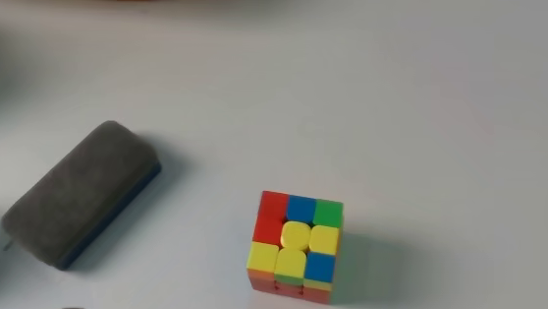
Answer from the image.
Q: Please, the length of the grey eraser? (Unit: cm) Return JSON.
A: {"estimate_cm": 11.0}
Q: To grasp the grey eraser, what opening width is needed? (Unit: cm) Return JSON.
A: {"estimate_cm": 5.8}
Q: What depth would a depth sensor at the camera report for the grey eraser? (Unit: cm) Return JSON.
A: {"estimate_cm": 42.9}
